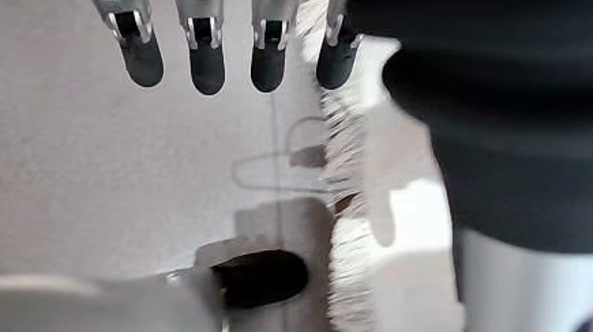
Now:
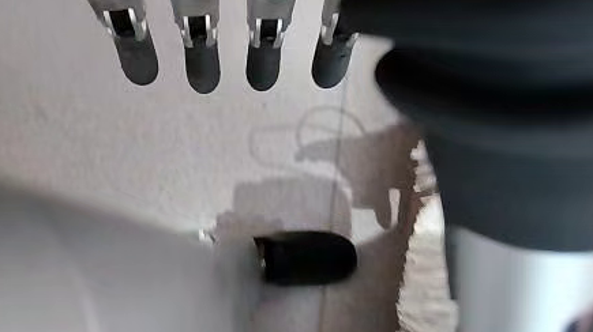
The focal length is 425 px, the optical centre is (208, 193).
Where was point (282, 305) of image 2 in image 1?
[248, 326]
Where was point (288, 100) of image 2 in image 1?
[224, 136]
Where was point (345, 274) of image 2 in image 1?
[301, 288]
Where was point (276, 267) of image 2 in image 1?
[236, 291]
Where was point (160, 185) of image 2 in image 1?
[117, 231]
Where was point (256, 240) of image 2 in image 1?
[214, 269]
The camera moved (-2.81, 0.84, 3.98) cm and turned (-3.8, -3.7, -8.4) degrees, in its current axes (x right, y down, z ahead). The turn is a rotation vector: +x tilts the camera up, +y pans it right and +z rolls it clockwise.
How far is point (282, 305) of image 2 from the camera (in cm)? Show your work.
Same point in image 1: (248, 326)
Lens distortion: small
Without the rotation = (248, 326) rotated by (3.8, 3.7, 8.4) degrees = (257, 303)
Parallax in x = 257 − 282 = -25 px
Pixels from centre = 257 − 208 = 49 px
Depth = (focal length × move right − pixels from centre × move ahead) ÷ parallax = (425 × (-2.81) − 49 × 3.98) ÷ (-25) = (-1194.25 − 195.02) ÷ (-25) = -1389.27 ÷ (-25) = 55.6 cm
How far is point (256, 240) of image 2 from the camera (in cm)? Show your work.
Same point in image 1: (214, 269)
Lens distortion: small
Without the rotation = (214, 269) rotated by (3.8, 3.7, 8.4) degrees = (232, 242)
Parallax in x = 232 − 256 = -24 px
Pixels from centre = 232 − 208 = 24 px
Depth = (focal length × move right − pixels from centre × move ahead) ÷ parallax = (425 × (-2.81) − 24 × 3.98) ÷ (-24) = (-1194.25 − 95.52) ÷ (-24) = -1289.77 ÷ (-24) = 53.7 cm
